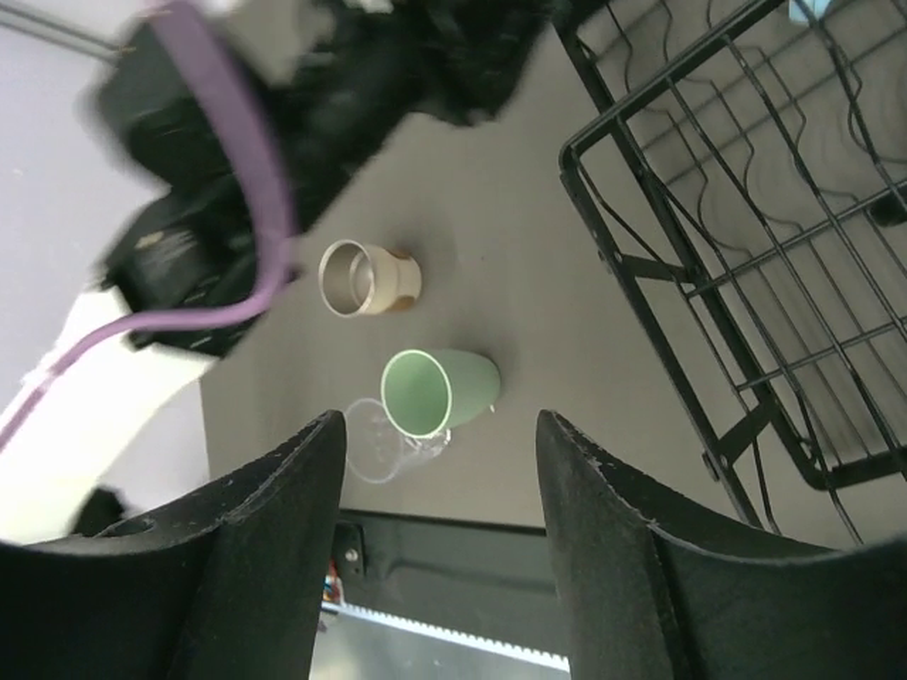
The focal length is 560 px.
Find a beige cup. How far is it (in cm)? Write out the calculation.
Location: (373, 275)
Edge pixels: (319, 278), (421, 278)
Span in the image = 421 − 319 = 102 px
Real span ≈ 10.8 cm
Distance = focal length × real span / span in the image = 560 × 10.8 / 102 = 59.3 cm
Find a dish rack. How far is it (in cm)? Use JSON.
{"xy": [757, 126], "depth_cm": 40.1}
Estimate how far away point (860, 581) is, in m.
0.038
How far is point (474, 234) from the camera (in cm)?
56.5
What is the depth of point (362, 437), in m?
0.677
